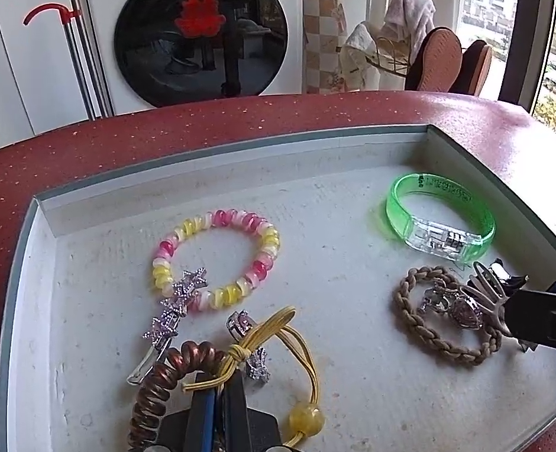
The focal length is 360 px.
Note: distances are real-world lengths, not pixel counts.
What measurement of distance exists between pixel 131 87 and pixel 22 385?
3.395 feet

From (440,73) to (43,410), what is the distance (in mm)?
898

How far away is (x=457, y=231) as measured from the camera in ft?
0.633

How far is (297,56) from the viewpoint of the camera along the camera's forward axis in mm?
1100

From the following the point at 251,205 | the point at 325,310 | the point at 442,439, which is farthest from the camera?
the point at 251,205

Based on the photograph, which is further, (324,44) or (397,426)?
(324,44)

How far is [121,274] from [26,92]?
40.20 inches

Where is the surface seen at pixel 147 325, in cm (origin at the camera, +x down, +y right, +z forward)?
(4.6, -6.1, 15.9)

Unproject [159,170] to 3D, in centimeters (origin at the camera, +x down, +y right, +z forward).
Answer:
(-3.5, -7.0, 21.2)

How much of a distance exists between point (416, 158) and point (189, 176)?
17.6cm

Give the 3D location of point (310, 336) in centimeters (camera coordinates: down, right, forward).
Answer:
(4.9, 1.5, 15.7)

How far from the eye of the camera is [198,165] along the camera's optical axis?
0.220 metres

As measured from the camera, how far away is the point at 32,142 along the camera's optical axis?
1.057 ft

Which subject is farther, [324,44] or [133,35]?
[324,44]

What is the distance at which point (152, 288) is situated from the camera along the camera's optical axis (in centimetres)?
17.6

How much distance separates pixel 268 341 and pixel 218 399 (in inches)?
2.10

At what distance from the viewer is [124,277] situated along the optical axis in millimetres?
181

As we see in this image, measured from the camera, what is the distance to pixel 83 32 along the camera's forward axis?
0.653 meters

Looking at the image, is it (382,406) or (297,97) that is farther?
(297,97)

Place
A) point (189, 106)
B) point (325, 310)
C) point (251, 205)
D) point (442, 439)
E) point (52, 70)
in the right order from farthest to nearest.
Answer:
point (52, 70) > point (189, 106) > point (251, 205) > point (325, 310) > point (442, 439)

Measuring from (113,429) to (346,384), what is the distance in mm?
99

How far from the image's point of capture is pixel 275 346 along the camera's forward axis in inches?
6.00

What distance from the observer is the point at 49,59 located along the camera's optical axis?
0.818 metres
